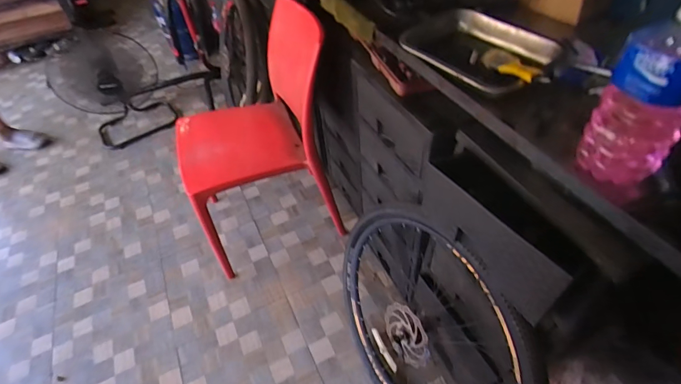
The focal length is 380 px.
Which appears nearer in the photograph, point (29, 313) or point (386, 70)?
point (386, 70)

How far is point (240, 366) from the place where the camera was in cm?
121.6

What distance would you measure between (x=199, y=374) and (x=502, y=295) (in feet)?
3.24

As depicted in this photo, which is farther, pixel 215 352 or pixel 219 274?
pixel 219 274

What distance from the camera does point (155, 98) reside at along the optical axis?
2.36 m

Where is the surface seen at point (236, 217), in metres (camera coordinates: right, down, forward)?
(-0.453, 0.109, 1.656)

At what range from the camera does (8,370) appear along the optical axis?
1247 mm

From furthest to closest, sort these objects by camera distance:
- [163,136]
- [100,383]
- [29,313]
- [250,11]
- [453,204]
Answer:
[163,136] > [250,11] > [29,313] > [100,383] > [453,204]

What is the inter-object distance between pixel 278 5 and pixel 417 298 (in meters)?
1.00

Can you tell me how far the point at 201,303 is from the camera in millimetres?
1380

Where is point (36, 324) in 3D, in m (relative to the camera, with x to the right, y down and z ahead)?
(-1.110, 0.484, 1.370)

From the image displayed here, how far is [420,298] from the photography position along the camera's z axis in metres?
1.13

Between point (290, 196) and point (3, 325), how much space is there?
1167mm

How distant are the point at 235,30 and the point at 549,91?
1.80m

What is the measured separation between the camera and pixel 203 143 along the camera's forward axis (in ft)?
4.74

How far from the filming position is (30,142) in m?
2.05

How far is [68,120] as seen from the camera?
2240mm

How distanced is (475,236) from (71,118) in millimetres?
2494

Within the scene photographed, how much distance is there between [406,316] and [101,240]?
1.36 m

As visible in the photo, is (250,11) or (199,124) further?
(250,11)

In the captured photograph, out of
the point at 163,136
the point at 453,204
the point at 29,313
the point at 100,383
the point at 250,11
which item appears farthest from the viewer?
the point at 163,136

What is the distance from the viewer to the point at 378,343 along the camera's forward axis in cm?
113.4

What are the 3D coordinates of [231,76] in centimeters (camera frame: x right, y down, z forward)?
(-61.2, -64.7, 212.2)
